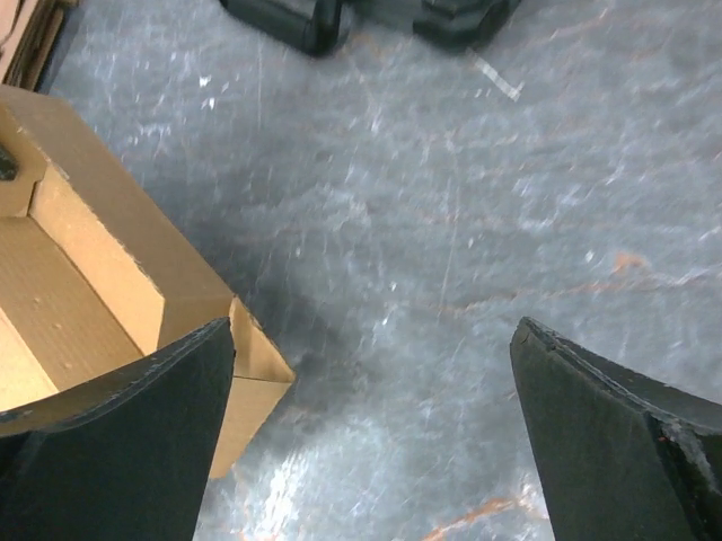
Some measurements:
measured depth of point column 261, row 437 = 315 millimeters.
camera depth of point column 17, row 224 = 319 millimeters.
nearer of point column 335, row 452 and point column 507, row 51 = Point column 335, row 452.
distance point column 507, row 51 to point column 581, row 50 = 50 millimeters.
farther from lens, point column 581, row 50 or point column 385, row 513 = Point column 581, row 50.
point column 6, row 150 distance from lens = 289 millimeters.
